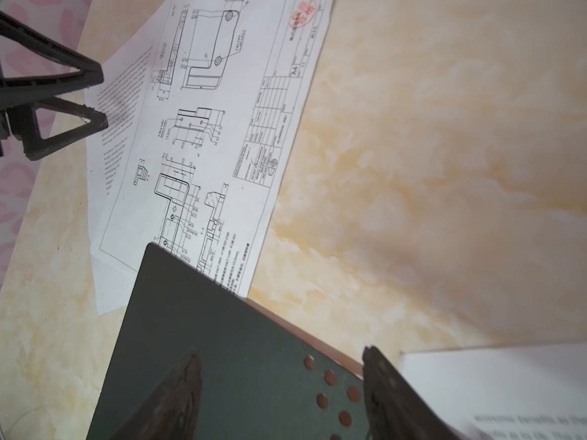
Compute the norm of the vector from the point at 328,119 to the point at 527,294. Answer in metres.
around 0.147m

How far from the camera would you say the point at 95,161 is (metres)?
around 0.304m

How far does the camera sit from the point at 328,119 (metres)?
around 0.182m

